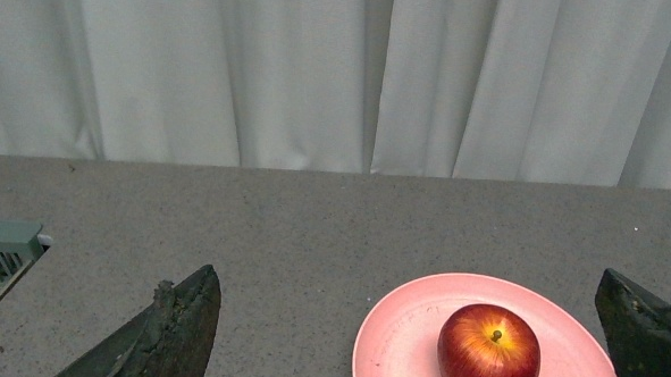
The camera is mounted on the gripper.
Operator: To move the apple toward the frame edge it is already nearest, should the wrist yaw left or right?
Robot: Left
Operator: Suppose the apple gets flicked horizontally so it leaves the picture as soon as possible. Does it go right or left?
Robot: Right
